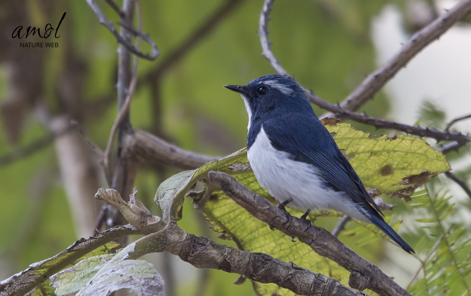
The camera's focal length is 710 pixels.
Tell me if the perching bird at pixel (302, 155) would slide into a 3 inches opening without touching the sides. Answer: Yes.
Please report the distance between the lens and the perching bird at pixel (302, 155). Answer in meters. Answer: 0.31 meters.
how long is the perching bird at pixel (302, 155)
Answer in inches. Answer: 4 inches.
